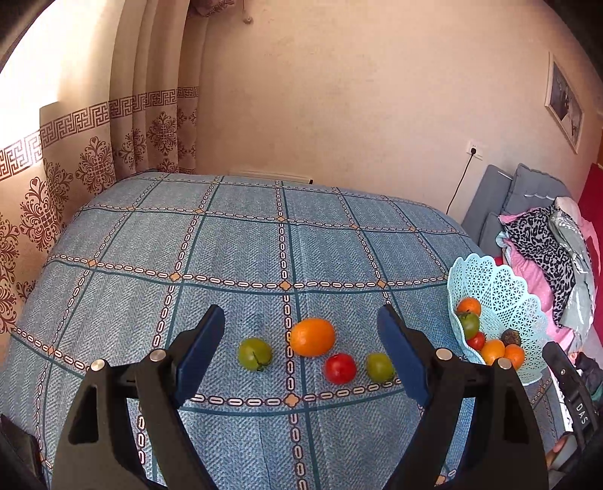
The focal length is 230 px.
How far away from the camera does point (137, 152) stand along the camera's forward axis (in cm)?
49.5

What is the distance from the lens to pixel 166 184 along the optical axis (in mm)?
399

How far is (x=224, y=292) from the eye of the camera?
0.24 metres

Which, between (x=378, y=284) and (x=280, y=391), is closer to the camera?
(x=280, y=391)

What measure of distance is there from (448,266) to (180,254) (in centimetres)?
41.3

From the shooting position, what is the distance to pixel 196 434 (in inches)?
4.91

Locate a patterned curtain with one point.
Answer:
(75, 151)

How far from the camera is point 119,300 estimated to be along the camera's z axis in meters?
0.19

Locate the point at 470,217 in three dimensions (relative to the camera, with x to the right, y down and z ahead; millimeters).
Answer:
(1205, -212, 1290)

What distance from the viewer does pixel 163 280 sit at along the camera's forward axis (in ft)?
0.76

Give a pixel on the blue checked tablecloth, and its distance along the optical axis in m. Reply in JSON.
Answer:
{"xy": [241, 241], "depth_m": 0.309}

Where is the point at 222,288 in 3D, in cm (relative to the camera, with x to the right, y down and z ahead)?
(-8.4, 4.5, 24.5)

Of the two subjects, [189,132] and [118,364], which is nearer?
[118,364]

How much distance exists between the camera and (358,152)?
107.3 centimetres

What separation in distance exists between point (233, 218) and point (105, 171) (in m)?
0.35

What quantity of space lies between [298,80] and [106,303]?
1.06 metres

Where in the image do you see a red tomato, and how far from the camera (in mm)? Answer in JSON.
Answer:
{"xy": [340, 368], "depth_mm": 180}

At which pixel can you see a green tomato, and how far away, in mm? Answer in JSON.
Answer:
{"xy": [255, 353], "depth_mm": 174}

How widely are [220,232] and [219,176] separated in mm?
221

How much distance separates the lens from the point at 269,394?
0.17 metres

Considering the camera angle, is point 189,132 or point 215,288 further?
point 189,132
